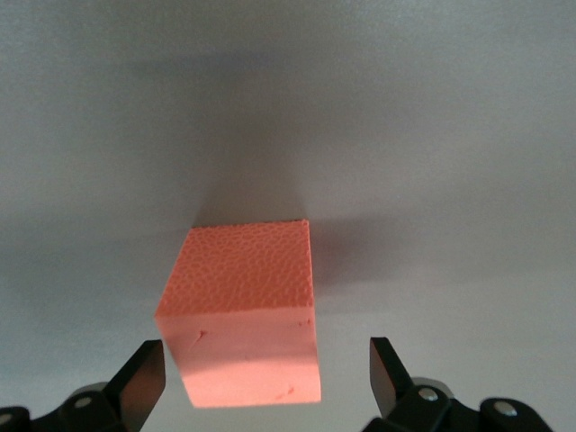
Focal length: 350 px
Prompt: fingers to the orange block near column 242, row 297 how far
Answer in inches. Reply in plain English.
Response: The orange block near column 242, row 297 is located 1.7 in from the end effector's fingertips.

